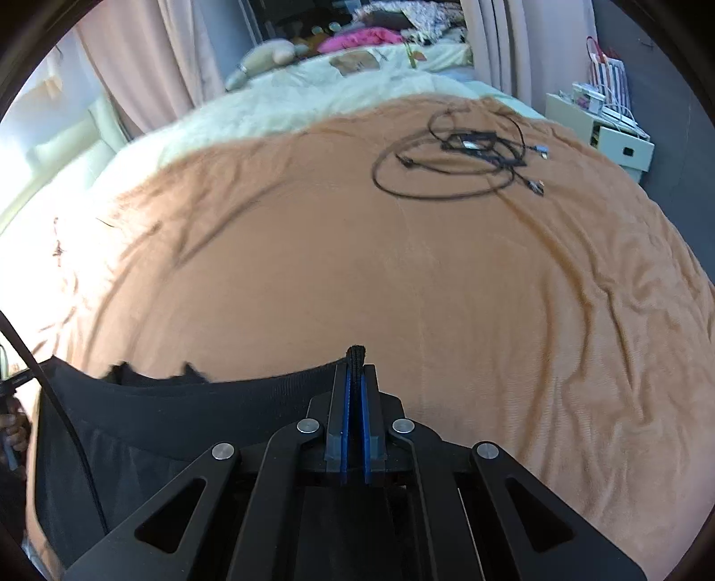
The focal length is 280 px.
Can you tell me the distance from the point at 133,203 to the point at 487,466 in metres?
0.98

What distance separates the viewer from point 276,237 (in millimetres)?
340

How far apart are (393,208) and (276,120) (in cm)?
53.9

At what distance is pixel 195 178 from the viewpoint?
1.883 ft

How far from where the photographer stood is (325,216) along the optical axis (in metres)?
0.34

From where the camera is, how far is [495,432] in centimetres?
14.5

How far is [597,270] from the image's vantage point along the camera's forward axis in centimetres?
18.7

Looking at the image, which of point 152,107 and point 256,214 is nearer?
point 256,214

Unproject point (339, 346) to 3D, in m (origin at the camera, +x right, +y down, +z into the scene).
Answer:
(-0.012, 0.031, 0.217)

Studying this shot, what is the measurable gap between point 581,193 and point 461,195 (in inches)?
6.47

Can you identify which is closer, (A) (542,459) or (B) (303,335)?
(A) (542,459)

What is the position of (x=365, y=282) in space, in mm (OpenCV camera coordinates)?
(9, -20, 252)

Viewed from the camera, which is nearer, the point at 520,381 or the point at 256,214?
the point at 520,381

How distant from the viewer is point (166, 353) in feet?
0.87

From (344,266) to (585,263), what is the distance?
233 millimetres

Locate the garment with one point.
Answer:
(179,411)

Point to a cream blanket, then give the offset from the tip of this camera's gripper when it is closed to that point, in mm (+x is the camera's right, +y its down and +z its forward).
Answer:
(291, 103), offset (-189, -635, 552)

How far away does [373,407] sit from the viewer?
8.6 centimetres

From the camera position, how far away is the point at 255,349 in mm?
237

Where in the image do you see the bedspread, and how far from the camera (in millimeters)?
(402, 277), 245 millimeters
